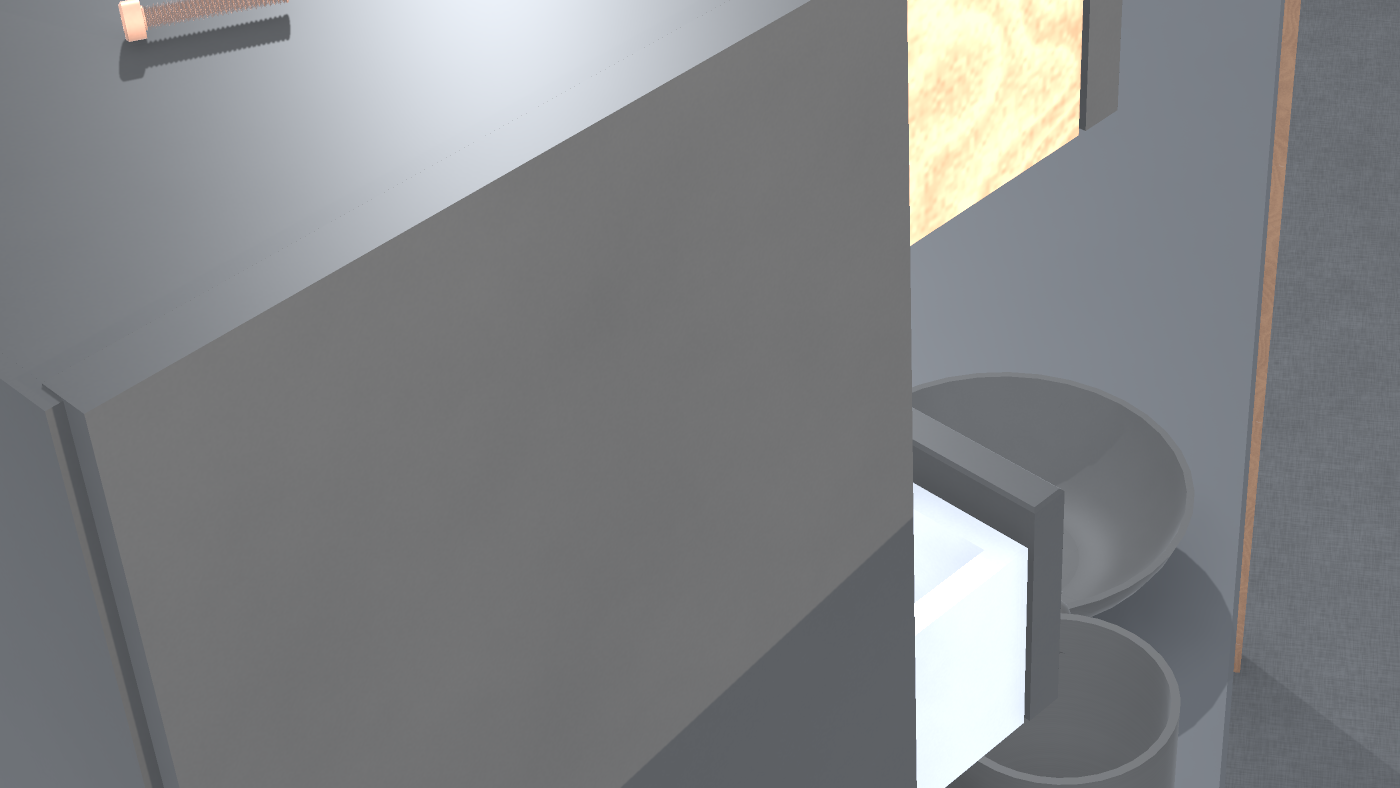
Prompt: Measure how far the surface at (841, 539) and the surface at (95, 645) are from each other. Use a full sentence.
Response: The surface at (95, 645) lies at a distance from the surface at (841, 539) of about 193 millimeters.

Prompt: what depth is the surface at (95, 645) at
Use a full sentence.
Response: In this image, the depth of the surface at (95, 645) is roughly 464 millimeters.

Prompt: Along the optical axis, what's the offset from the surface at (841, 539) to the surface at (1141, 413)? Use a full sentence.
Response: The surface at (1141, 413) is more remote from the camera than the surface at (841, 539) by 493 millimeters.

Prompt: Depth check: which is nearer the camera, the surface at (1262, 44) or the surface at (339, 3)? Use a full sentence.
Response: Of the two, the surface at (1262, 44) and the surface at (339, 3), the one nearest the camera is the surface at (339, 3).

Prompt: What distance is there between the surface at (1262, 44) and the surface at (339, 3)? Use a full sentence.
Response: The vector from the surface at (1262, 44) to the surface at (339, 3) has a length of 939 millimeters.

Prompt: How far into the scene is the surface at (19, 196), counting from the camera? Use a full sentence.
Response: The distance from the camera to the surface at (19, 196) is 477 millimeters.

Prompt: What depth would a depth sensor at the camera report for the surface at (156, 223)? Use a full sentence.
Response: In camera coordinates, the surface at (156, 223) has a depth of 468 millimeters.

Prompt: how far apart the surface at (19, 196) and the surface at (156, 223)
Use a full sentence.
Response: In the real scene, the surface at (19, 196) and the surface at (156, 223) are separated by 28 millimeters, point to point.

